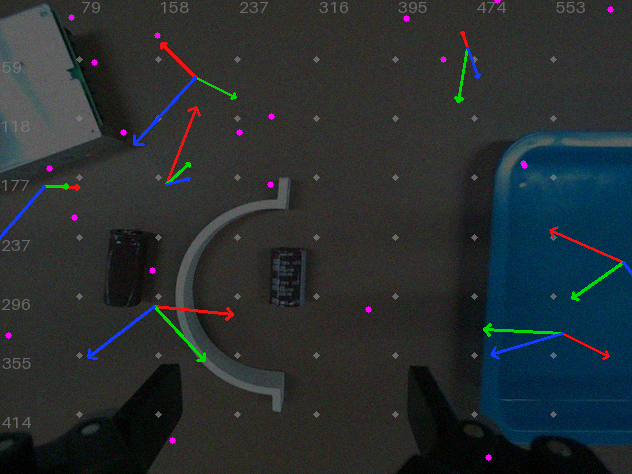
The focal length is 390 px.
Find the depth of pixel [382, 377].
350 millimeters

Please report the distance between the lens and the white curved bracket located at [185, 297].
321 millimeters

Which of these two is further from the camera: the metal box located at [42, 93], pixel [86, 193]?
Pixel [86, 193]

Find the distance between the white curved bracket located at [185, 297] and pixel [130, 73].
191 millimeters

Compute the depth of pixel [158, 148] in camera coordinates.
326 millimeters

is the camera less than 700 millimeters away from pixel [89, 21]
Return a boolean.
True

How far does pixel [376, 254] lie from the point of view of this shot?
337 millimeters

